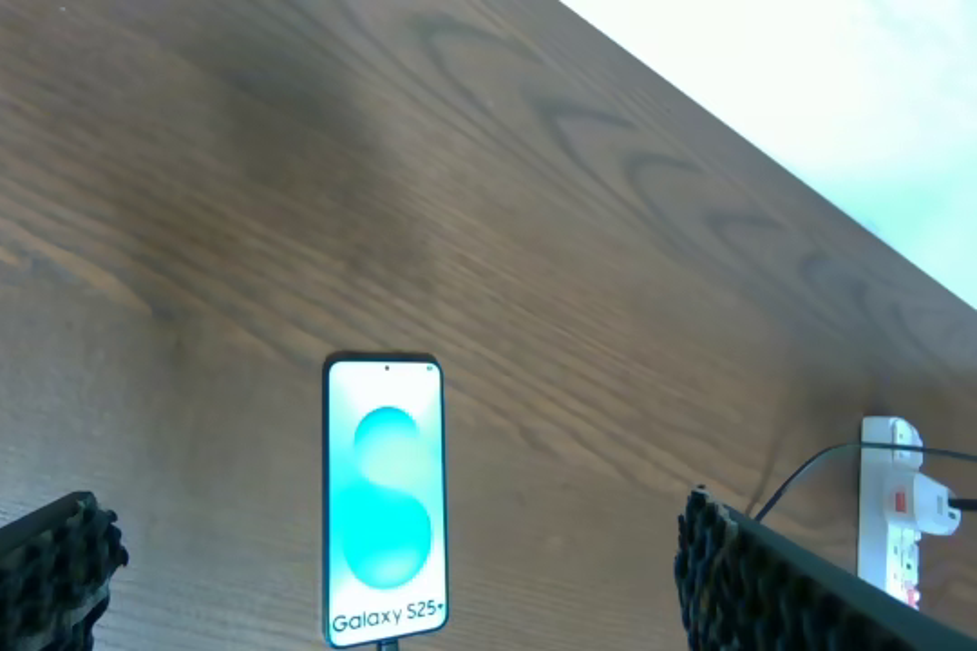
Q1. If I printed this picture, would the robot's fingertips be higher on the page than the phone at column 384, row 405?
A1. No.

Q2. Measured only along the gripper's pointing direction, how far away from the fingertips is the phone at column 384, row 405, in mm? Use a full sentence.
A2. Ignoring sideways offset, the phone at column 384, row 405 is ahead of the fingertips along the gripper's pointing direction by 218 millimetres.

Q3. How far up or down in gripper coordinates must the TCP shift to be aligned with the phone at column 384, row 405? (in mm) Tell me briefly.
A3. It's 121 millimetres down in the gripper's frame.

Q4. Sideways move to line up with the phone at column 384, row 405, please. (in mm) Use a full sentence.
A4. In the left-right direction, the phone at column 384, row 405 is displaced from the claw by 11 millimetres to the left.

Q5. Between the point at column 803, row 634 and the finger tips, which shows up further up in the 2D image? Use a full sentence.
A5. In the 2D image, the finger tips appear further up.

